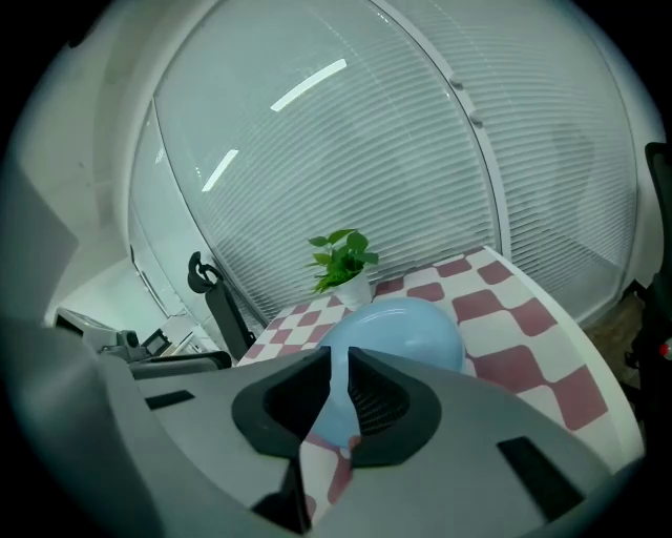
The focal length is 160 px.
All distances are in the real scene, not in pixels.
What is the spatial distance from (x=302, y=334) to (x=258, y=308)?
0.506 meters

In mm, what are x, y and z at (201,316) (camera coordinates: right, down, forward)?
(-1270, 428, 1150)

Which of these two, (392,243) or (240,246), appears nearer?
(392,243)

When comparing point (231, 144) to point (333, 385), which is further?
point (231, 144)

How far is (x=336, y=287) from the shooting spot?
1.206ft

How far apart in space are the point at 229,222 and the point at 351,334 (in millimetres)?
656

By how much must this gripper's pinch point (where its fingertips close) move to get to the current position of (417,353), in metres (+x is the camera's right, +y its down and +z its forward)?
(0.128, 0.076, 0.107)

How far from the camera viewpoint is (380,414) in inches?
2.60

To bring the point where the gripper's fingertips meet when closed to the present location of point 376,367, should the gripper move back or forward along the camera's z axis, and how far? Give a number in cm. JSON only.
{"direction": "back", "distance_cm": 2.9}

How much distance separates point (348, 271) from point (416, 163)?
13.03 inches

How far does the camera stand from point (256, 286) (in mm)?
719

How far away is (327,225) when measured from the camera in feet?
1.582

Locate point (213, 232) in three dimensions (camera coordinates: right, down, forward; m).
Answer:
(-0.608, -0.182, 0.637)

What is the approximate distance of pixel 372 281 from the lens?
0.517 metres

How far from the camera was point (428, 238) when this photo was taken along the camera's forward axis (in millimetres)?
414

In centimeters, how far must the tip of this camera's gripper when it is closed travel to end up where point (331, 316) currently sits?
34.8

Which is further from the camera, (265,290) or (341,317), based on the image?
(265,290)

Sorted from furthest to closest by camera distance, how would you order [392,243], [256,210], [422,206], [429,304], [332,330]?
[256,210] > [392,243] > [422,206] > [332,330] > [429,304]

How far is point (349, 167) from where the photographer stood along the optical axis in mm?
386

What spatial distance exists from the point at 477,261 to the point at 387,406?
1.366ft

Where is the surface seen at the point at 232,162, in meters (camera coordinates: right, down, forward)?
(-0.391, -0.397, 0.448)

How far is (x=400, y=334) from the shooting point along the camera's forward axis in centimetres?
26.0

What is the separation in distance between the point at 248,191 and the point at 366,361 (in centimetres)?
63.2

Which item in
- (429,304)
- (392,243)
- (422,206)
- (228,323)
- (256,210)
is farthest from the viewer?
(228,323)

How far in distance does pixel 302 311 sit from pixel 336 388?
14.37 inches

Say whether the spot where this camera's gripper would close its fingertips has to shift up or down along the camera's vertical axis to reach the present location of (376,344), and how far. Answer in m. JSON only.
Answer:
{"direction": "down", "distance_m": 0.086}

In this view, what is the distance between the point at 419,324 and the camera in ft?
0.790
